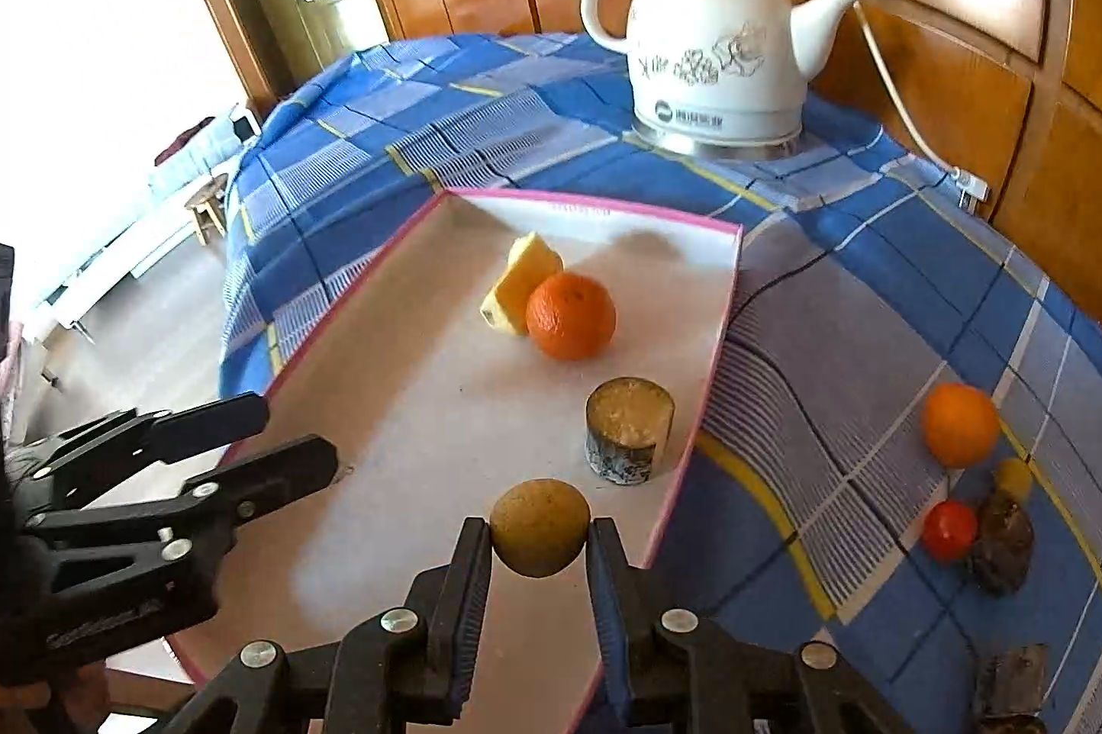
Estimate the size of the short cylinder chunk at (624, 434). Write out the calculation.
Physical size ≈ 4.1 cm
Opposite edges: (615, 484), (636, 377)
Size in the image = √((636 - 615)² + (484 - 377)²) = 109 px
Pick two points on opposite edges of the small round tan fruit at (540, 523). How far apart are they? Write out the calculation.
Physical size ≈ 2.5 cm
Opposite edges: (532, 480), (551, 575)
Size in the image = √((551 - 532)² + (575 - 480)²) = 97 px
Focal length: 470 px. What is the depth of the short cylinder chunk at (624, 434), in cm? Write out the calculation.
Depth = focal length · physical size / size in the image = 470 · 4.1 / 109 = 17.7 cm
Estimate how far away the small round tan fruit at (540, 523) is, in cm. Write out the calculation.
Depth = focal length · physical size / size in the image = 470 · 2.5 / 97 = 12.1 cm
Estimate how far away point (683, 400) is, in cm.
19.4
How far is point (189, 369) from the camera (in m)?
1.20
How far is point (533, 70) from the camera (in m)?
0.50
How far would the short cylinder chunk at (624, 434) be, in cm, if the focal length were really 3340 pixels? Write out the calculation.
Depth = focal length · physical size / size in the image = 3340 · 4.1 / 109 = 125.6 cm
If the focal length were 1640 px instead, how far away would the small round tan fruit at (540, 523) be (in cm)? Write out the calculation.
Depth = focal length · physical size / size in the image = 1640 · 2.5 / 97 = 42.3 cm
